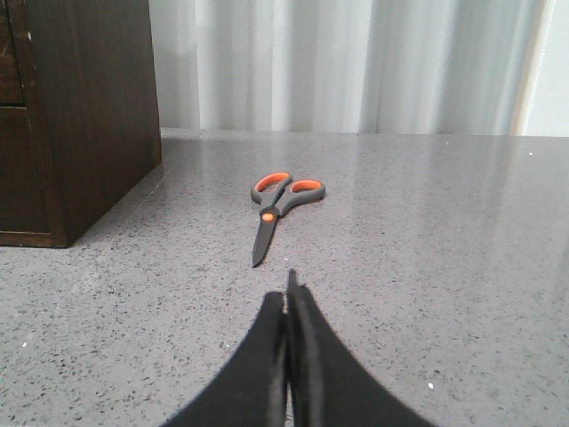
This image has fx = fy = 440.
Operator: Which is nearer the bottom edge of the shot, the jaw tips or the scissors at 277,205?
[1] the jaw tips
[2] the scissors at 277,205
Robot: 1
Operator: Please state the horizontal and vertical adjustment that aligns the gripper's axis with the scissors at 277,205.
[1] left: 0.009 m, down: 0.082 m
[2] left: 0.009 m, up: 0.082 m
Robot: 1
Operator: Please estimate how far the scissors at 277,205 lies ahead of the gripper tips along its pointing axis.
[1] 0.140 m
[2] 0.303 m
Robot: 2
